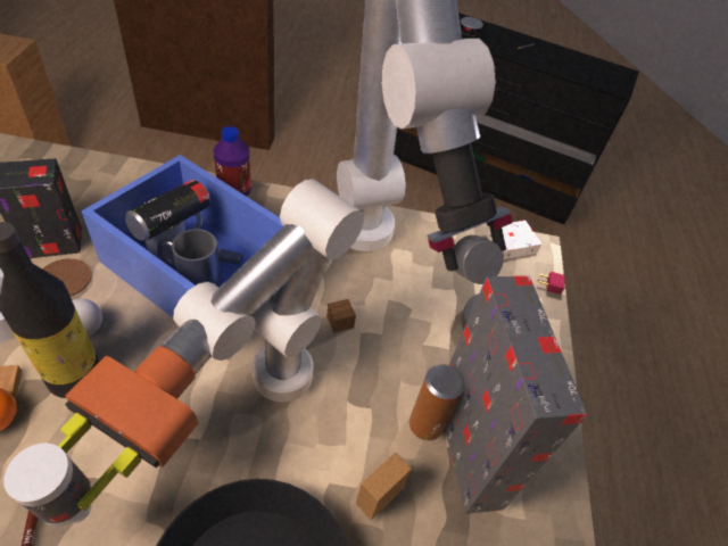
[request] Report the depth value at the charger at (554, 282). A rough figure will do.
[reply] Roughly 105 cm
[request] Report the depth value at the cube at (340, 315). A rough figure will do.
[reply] Roughly 92 cm
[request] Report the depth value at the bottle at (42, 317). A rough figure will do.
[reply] Roughly 68 cm
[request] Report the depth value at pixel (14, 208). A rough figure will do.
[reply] Roughly 89 cm
